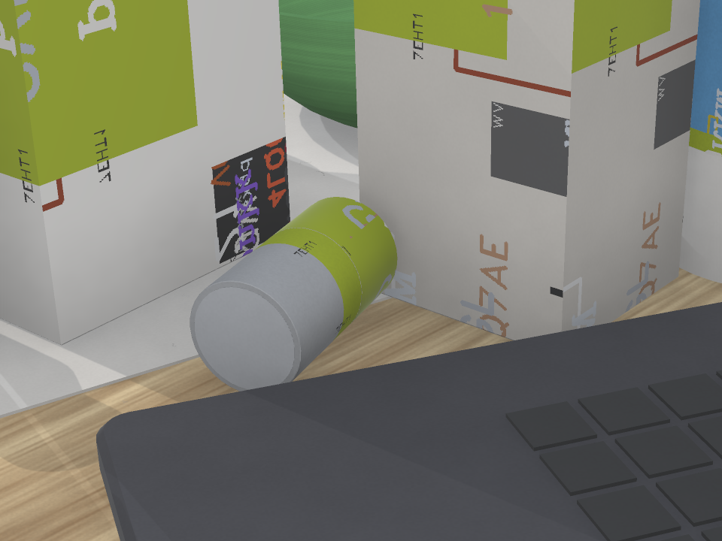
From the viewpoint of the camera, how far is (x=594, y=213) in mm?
371

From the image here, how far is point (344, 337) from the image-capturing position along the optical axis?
0.40 metres

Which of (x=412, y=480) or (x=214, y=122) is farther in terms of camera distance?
(x=214, y=122)

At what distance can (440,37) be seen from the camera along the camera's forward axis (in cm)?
36.7

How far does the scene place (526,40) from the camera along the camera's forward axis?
34.9 cm

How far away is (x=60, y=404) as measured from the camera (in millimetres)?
365

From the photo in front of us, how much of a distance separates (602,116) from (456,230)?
0.05 m

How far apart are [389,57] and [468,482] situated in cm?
13.1

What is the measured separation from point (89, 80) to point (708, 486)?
194 millimetres

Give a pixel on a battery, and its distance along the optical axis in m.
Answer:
(293, 294), 0.354 m

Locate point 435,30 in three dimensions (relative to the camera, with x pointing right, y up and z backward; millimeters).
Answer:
(20, 64, -367)

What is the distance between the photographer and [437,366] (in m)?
0.35

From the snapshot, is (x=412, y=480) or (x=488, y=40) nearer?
(x=412, y=480)

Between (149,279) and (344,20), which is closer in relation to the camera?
(149,279)

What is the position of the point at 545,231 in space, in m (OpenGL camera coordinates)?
(0.049, 0.010, -0.366)

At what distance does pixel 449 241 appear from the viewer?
39.0 centimetres

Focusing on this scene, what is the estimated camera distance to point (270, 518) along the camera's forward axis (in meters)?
0.30

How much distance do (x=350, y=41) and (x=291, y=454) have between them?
21.2 cm
